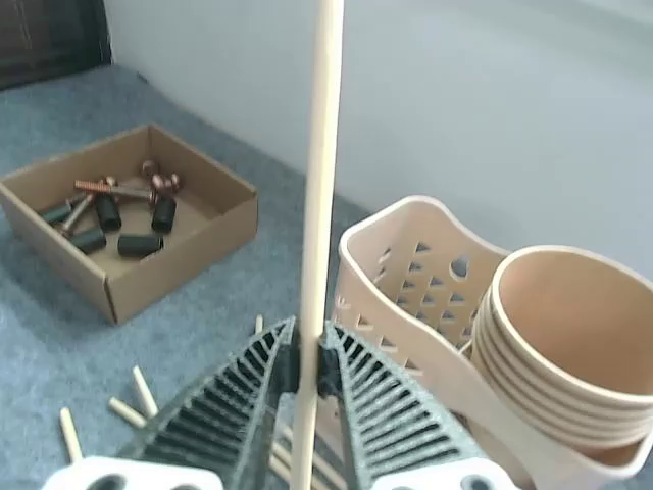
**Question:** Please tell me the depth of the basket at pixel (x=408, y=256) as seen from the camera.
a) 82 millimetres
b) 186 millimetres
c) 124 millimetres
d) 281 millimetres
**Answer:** d)

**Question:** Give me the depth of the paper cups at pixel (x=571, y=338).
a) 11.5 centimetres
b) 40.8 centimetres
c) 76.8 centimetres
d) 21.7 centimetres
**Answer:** d)

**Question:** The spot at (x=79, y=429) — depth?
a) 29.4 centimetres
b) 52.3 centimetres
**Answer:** a)

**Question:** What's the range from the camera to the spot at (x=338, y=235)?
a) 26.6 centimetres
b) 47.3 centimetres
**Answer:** b)

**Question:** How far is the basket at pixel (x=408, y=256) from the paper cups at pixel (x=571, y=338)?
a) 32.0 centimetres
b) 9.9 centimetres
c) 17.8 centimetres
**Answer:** b)

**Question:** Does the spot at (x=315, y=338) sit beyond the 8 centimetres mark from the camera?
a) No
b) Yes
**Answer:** b)

